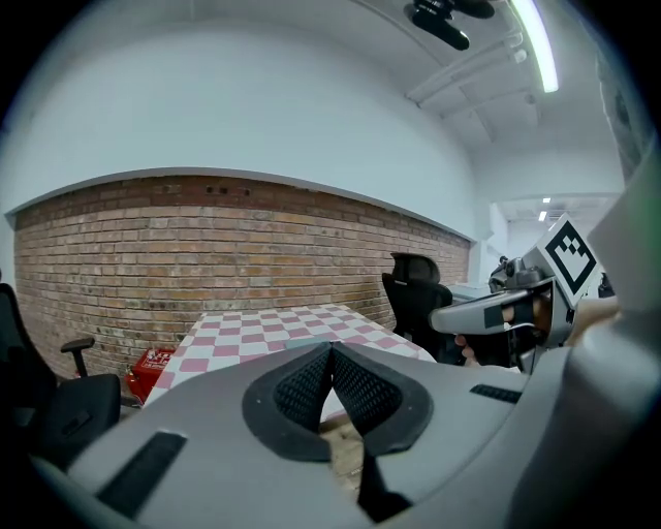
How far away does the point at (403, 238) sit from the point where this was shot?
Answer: Looks like 1.240 metres.
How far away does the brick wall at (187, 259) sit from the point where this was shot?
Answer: Looks like 0.609 metres.
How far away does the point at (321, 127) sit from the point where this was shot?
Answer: Looks like 0.721 metres.
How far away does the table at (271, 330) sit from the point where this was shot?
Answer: Looks like 0.589 metres.
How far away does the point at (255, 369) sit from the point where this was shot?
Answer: Looks like 0.065 metres.
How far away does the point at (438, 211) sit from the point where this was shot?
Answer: Looks like 1.282 metres.
